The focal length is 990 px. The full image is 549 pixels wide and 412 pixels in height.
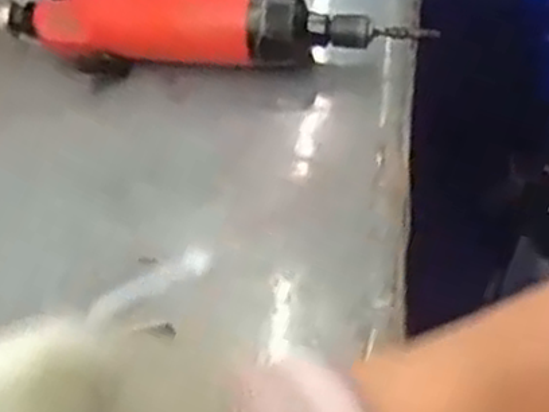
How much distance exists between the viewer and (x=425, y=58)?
3.905 ft

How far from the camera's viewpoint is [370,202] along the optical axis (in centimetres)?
51.4

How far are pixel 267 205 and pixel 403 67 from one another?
0.111m

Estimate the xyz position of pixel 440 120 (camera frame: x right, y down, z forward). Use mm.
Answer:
(209, -107, 1241)

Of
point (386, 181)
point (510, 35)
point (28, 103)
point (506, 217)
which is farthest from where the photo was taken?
point (506, 217)

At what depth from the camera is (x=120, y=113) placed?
55.6 centimetres

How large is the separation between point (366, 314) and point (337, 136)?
4.30 inches

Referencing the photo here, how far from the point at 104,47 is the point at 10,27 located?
0.202 ft

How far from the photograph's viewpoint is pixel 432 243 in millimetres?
1289

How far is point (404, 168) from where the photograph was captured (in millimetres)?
521

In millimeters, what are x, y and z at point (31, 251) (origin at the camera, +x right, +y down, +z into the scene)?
(-127, 24, 533)

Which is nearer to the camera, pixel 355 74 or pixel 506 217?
pixel 355 74

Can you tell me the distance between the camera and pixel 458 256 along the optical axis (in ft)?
4.249

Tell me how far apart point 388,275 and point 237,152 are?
107 millimetres

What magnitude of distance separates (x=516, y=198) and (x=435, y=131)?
14.1 centimetres

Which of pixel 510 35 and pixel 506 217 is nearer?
pixel 510 35

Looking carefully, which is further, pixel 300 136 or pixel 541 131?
pixel 541 131

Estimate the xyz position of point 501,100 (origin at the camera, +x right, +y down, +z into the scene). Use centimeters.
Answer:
(27.8, -13.0, 120.6)

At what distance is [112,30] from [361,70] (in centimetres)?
13.9

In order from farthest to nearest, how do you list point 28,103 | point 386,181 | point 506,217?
1. point 506,217
2. point 28,103
3. point 386,181

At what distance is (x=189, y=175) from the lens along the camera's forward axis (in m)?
0.535

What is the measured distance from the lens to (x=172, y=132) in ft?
1.782

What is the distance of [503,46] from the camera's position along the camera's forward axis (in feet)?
3.793
